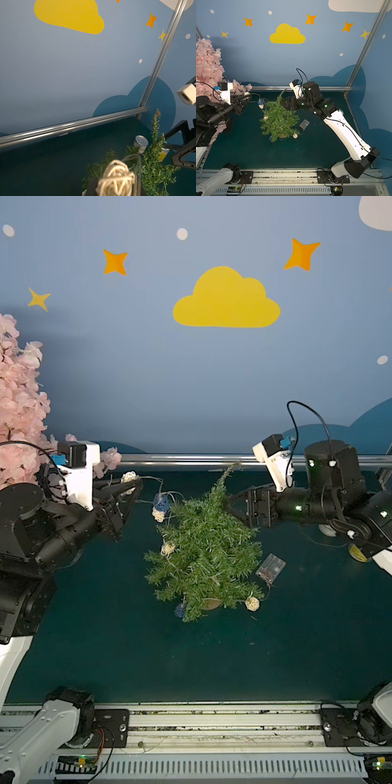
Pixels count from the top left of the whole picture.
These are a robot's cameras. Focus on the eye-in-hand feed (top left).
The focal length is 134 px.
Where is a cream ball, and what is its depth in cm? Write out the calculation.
Location: (116, 184)
Opposite edges: (98, 182), (141, 182)
Apparent size = 141 - 98 = 43 px
Real size ≈ 2.7 cm
Depth = focal length · real size / apparent size = 134 · 2.7 / 43 = 8.4 cm
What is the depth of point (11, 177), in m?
0.47
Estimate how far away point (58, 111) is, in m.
0.63
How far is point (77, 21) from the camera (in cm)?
47.6
